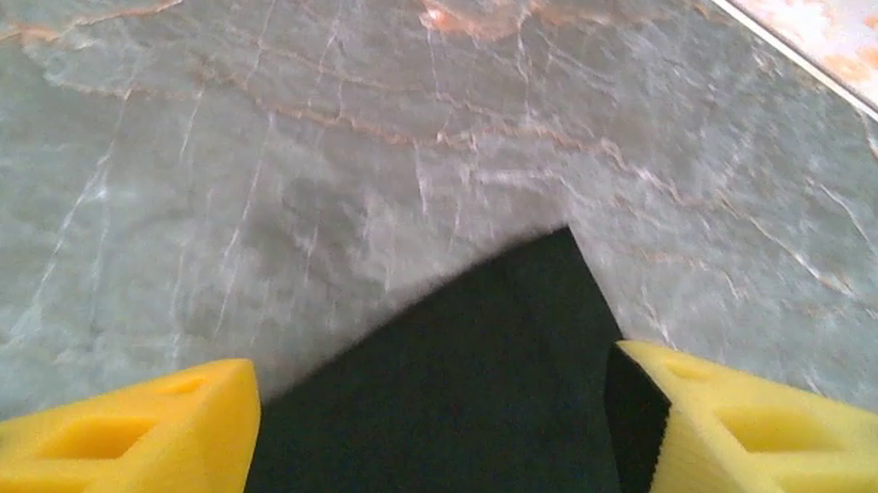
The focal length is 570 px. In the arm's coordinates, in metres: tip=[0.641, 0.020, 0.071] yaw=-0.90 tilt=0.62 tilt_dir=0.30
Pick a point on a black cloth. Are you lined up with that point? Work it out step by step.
Black cloth: pixel (467, 403)
Where the gripper would land if lowered vertically: (383, 327)
Offset right in the picture ≈ 0.021 m
Offset up in the picture ≈ -0.019 m
Picture right, in the arm's axes = (cos(yaw), sin(yaw)) = (cos(-0.90), sin(-0.90)) = (0.622, -0.783)
Picture up, in the arm's axes = (-sin(yaw), cos(yaw)) = (0.783, 0.622)
Move = offset right × picture right + offset up × picture up = 0.021 × (0.622, -0.783) + (-0.019) × (0.783, 0.622) = (-0.002, -0.028) m
New position = tip + move = (0.641, 0.020) + (-0.002, -0.028) = (0.639, -0.008) m
Distance to move = √((-0.002)² + (-0.028)²) = 0.028 m
Lined up (within 0.02 m)? 0.028 ≥ 0.02, so no
